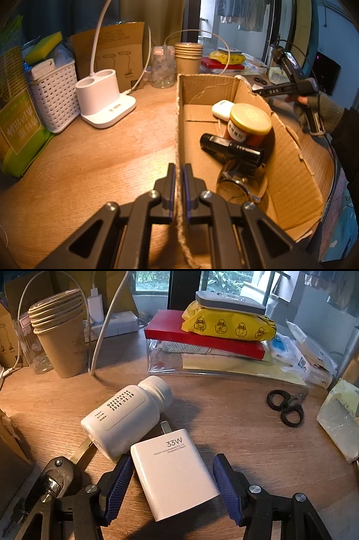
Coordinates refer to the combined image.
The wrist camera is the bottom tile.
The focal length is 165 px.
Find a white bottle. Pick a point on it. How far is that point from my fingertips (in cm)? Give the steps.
Where the fingertips would meet: pixel (174, 458), depth ~ 12.9 cm
White bottle: pixel (124, 418), depth ~ 11.1 cm
Forward = object depth - fingertip depth = 11.1 - 12.9 = -1.8 cm
Right of the fingertips ~ -3.4 cm
Down from the fingertips ~ -3.3 cm
Straight-line distance = sqrt(forward**2 + right**2 + down**2) = sqrt((-1.8)**2 + (-3.4)**2 + (-3.3)**2) = 5.1 cm
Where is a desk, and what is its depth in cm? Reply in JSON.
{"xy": [229, 425], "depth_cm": 15.9}
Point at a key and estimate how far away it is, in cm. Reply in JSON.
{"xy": [63, 473], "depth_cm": 10.2}
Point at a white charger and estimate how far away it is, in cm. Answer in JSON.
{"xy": [175, 473], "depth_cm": 10.1}
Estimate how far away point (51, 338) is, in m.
0.139
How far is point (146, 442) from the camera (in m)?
0.114
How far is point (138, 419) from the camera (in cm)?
11.7
